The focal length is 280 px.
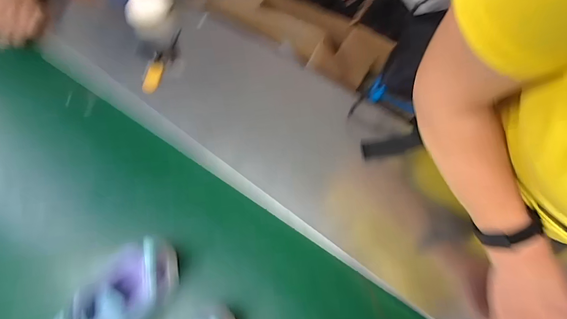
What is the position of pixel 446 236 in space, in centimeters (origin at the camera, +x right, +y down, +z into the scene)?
(25.3, 11.8, 42.6)

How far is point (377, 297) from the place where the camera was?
412 mm

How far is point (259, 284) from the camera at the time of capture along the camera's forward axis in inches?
17.31

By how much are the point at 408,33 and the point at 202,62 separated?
1.876ft

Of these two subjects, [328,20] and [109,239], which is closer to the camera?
[109,239]

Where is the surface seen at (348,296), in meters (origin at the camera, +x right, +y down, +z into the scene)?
(0.098, 0.206, 0.416)

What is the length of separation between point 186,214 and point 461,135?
0.429 meters

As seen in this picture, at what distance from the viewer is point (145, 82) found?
19.06 inches

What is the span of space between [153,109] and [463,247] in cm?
53.6

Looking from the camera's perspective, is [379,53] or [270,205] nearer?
[270,205]

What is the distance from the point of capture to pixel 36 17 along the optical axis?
1.659 feet

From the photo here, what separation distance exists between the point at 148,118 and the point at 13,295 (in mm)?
316

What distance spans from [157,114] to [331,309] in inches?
16.25

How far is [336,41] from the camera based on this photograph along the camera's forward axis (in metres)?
1.182

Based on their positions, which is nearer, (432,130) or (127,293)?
(432,130)

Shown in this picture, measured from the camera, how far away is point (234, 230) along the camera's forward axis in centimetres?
49.3

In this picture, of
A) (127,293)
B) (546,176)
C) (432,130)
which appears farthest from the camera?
(127,293)

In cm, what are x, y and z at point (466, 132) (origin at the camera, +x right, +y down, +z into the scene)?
(17.7, -2.6, 26.7)

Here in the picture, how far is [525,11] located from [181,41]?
508 mm

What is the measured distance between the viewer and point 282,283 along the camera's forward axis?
0.440 meters

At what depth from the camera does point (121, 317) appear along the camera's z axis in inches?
12.54

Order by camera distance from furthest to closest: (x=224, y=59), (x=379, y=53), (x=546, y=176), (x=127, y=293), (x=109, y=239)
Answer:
(x=379, y=53)
(x=224, y=59)
(x=109, y=239)
(x=127, y=293)
(x=546, y=176)

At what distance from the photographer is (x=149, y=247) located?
0.339 metres
